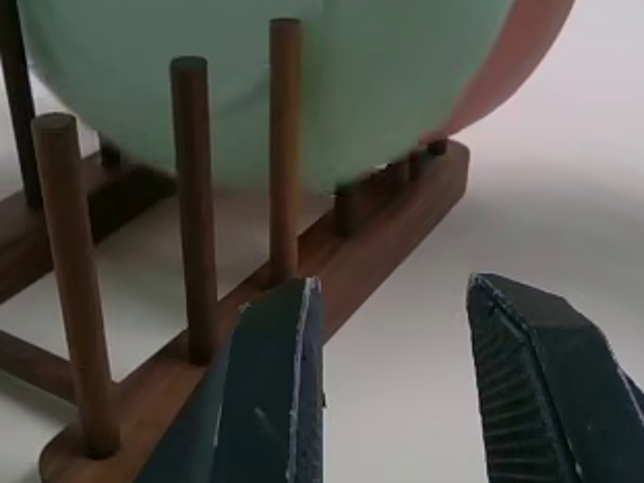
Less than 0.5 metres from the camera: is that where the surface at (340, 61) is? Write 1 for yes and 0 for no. 1
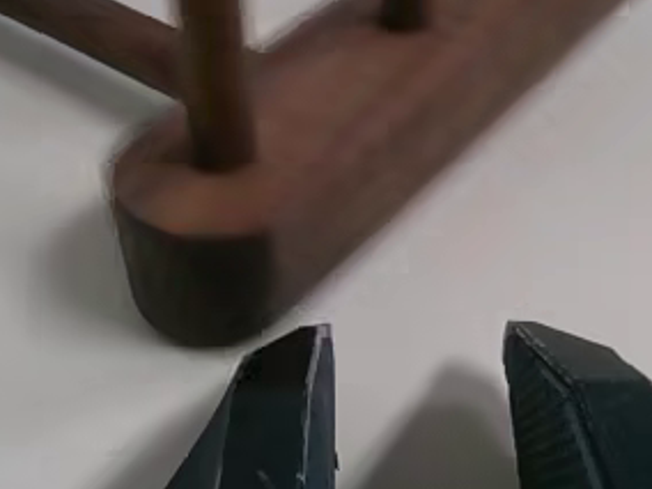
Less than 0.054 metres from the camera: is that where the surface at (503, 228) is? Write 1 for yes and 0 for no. 0
